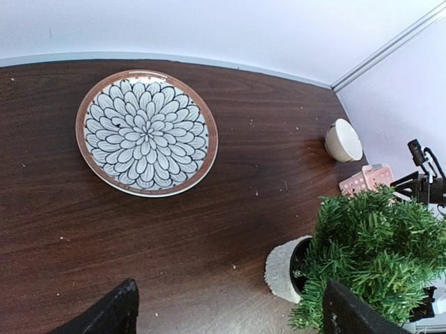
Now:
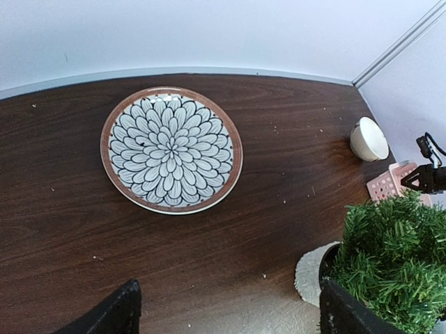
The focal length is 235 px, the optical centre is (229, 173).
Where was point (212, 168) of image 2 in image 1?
[186, 155]
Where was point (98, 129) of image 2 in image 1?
[75, 107]
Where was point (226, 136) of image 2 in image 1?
[203, 124]
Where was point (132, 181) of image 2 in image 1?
[105, 161]
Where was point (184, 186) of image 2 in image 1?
[157, 170]
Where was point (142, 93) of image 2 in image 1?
[122, 74]
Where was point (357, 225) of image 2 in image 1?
[331, 216]
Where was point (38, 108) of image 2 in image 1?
[16, 82]
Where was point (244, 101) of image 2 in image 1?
[223, 92]
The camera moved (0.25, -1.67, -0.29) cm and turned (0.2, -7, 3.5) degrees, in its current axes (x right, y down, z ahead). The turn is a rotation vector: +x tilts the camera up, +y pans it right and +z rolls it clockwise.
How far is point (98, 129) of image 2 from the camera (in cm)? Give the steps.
In image 1: (75, 107)
Lens distortion: too large to triangulate
Estimated depth ≈ 32.2 cm
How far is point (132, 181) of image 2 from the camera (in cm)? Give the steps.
In image 1: (105, 161)
Lens distortion: too large to triangulate
Estimated depth ≈ 29.7 cm
